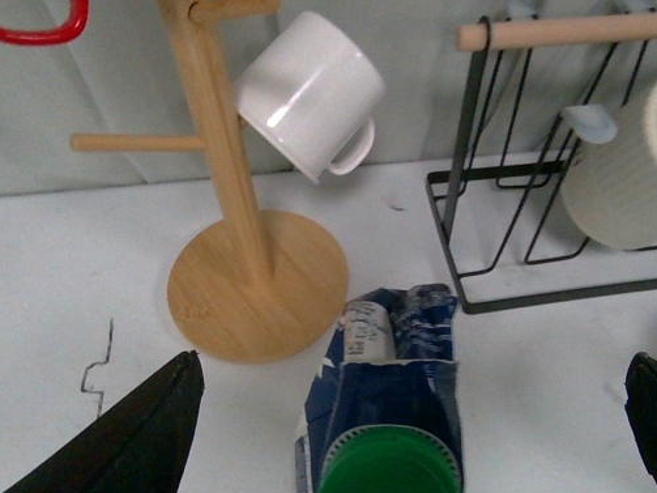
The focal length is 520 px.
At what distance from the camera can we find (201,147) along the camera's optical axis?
10.36 inches

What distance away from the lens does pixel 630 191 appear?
0.260 meters

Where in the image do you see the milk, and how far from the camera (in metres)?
[383,372], 0.115 metres

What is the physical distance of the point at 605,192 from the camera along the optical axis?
278mm

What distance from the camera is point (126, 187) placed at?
451 millimetres

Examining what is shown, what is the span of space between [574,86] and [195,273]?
29.9cm

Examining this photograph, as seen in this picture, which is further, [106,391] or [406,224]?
[406,224]

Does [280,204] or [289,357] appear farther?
[280,204]

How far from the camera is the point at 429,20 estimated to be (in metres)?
0.319

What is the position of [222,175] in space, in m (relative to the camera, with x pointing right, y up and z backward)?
(-0.055, 0.037, -0.278)

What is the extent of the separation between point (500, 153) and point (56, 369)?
366 millimetres

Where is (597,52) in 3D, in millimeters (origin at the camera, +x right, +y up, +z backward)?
(177, 127, -332)

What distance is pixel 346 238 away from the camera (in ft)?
1.329

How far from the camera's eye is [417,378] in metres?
0.113

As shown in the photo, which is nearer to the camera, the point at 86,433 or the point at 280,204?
the point at 86,433

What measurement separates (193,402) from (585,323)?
324 mm

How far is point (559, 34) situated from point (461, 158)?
0.308 feet

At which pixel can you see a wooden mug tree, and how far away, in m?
(229, 175), 0.278 m

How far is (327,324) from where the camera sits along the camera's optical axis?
0.344 m
